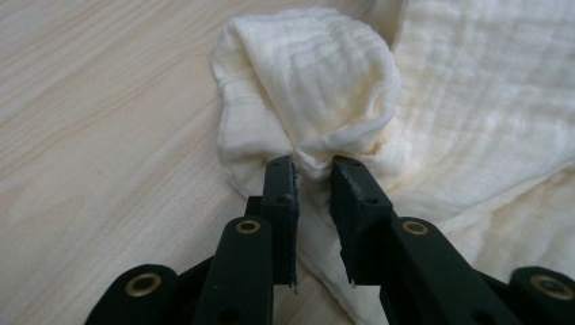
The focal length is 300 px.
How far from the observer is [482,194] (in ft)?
0.325

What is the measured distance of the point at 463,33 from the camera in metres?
0.111

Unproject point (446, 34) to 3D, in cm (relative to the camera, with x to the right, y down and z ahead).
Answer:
(6.1, -4.9, 11.2)

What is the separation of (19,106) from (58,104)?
17mm

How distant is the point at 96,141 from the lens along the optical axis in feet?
0.412

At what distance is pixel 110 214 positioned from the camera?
0.377 ft

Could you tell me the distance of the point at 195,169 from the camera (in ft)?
0.400

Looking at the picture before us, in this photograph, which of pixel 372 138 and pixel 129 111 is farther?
pixel 129 111

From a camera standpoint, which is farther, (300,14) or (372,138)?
(300,14)

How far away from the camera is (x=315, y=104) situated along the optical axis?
0.317ft

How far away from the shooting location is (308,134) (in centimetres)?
9.9

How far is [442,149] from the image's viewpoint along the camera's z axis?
0.367 ft

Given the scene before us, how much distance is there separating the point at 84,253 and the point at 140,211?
0.024m

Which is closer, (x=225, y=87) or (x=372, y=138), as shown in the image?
(x=372, y=138)

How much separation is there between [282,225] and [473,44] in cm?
10.3

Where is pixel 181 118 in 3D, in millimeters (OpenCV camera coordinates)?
(-47, -20, 130)

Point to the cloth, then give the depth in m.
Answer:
(319, 87), 0.096 m

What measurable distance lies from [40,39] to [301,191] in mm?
151
